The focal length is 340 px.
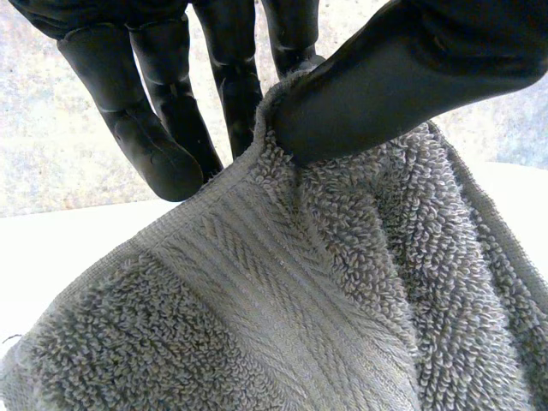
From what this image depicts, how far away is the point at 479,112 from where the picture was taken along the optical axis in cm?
81.0

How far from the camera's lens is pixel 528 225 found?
18.17 inches

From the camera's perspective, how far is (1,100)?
1.613 ft

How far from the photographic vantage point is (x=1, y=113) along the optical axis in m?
0.496

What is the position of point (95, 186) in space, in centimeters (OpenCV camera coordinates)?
(-30.4, -3.8, 56.7)

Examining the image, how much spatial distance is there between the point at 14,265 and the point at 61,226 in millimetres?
123

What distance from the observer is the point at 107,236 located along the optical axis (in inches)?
17.38

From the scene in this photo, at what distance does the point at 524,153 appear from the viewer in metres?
0.907

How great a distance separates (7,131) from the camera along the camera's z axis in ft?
1.655

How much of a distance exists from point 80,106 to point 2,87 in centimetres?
10.0

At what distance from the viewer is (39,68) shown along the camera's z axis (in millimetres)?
495

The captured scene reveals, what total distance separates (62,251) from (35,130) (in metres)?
0.238

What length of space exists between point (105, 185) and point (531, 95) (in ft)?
3.328

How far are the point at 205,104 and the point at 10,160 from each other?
1.036 feet

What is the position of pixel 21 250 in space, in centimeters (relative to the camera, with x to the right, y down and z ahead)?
(-30.7, 5.1, 40.4)

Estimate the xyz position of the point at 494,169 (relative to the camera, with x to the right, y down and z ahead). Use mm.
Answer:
(514, -90, 779)

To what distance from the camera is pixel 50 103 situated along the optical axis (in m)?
0.512

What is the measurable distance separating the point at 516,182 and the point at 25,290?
808mm
